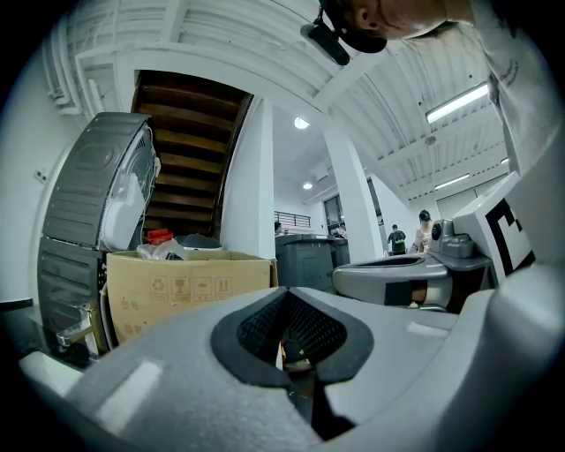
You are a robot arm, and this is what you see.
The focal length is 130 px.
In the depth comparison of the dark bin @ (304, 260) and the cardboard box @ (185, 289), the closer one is the cardboard box.
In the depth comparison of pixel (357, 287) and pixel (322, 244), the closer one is pixel (357, 287).
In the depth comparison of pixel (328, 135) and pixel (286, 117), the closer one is pixel (328, 135).
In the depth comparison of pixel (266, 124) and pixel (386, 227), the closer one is pixel (266, 124).
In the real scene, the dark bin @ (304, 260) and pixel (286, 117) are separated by 381 cm, point to point.
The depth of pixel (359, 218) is 107 cm.
